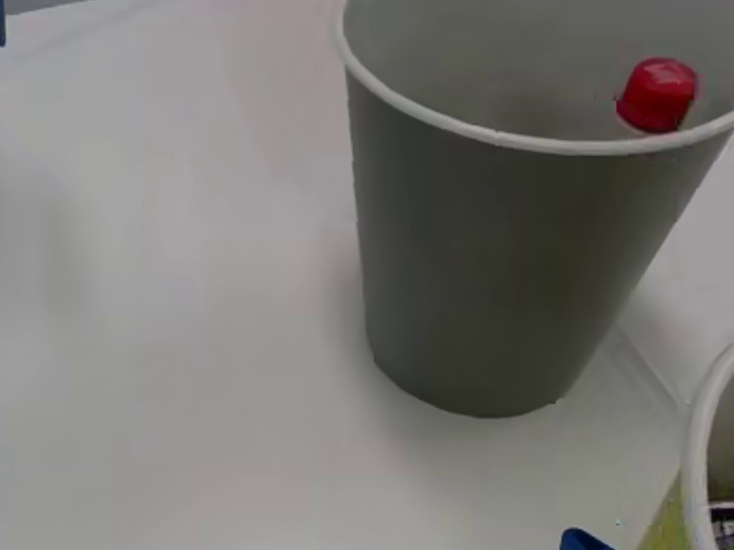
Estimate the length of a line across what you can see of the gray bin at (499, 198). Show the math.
Real size ~ 16.1 cm
Edge pixels: (355, 174), (704, 174)
Apparent size = 704 - 355 = 349 px
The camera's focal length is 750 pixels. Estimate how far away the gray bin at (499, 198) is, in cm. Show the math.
Depth = focal length * real size / apparent size = 750 * 16.1 / 349 = 34.6 cm
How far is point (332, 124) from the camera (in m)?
0.692
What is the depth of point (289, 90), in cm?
72.8
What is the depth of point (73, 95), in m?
0.728
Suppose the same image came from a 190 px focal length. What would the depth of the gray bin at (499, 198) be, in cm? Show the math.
Depth = focal length * real size / apparent size = 190 * 16.1 / 349 = 8.8 cm
